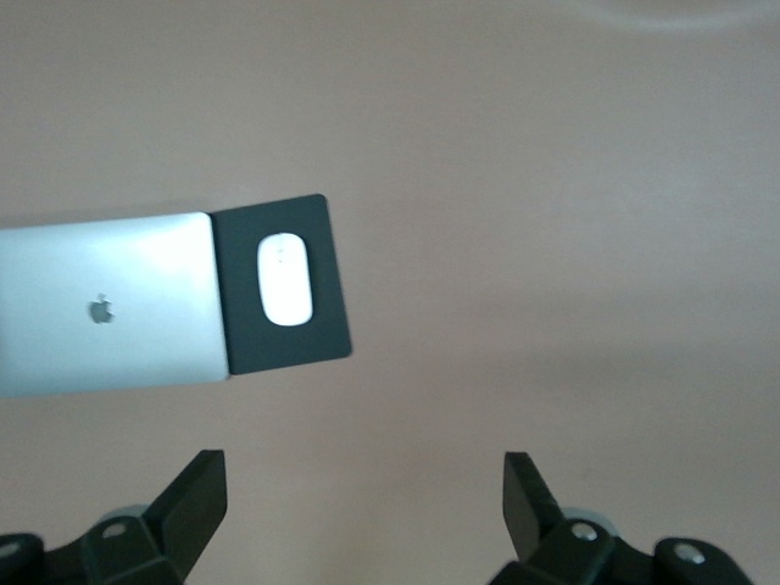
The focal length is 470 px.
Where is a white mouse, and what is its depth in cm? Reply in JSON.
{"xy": [283, 261], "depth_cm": 58.4}
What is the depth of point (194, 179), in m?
0.585
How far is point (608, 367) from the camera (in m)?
0.605
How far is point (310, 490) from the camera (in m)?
0.619
